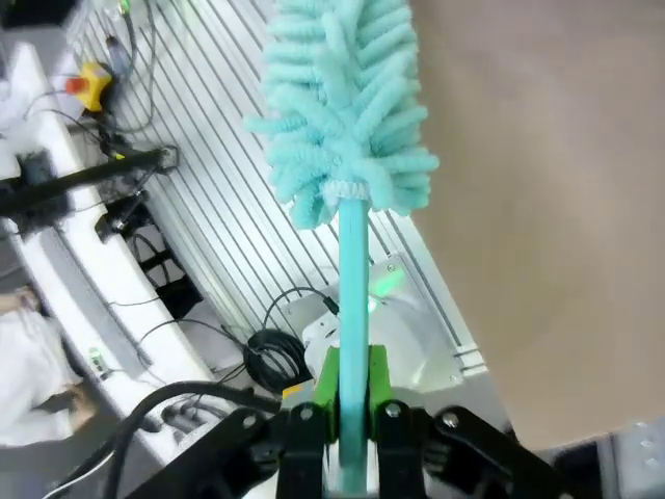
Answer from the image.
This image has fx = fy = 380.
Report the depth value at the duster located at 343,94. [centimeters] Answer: 11.4 centimeters from the camera.
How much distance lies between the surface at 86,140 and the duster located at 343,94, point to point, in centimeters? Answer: Around 70.7 centimeters, point to point.
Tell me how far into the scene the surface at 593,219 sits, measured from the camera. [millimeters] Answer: I'd estimate 271 millimeters.
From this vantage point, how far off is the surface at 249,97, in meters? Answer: Its depth is about 0.515 meters.
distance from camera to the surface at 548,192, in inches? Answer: Somewhere near 11.2 inches.
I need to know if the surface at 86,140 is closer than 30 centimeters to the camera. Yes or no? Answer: No
